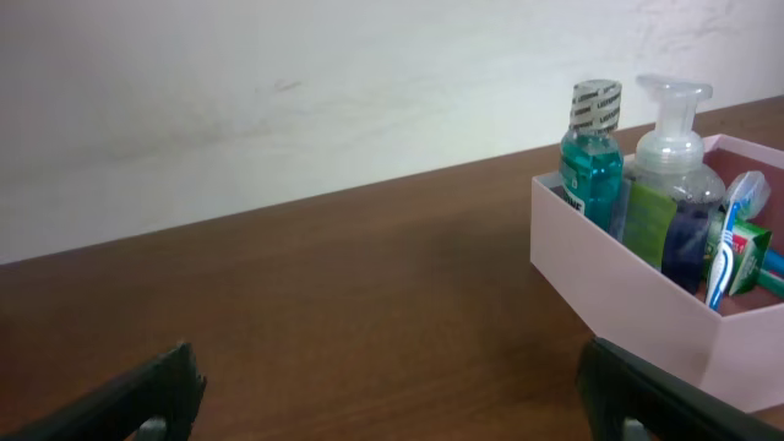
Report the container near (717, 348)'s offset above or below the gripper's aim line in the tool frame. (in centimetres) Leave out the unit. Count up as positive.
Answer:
-7.2
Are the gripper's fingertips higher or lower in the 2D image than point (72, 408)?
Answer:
Higher.
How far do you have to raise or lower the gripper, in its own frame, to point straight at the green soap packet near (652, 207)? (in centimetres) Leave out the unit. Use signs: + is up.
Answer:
-5.2
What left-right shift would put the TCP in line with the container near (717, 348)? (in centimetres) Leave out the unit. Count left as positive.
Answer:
-16.4
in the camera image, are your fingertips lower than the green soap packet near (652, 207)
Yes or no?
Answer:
Yes.
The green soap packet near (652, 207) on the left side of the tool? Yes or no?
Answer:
No.
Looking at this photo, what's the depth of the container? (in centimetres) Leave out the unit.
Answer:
19.8
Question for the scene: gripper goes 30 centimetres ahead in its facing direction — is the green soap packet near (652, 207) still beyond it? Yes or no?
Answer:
No.
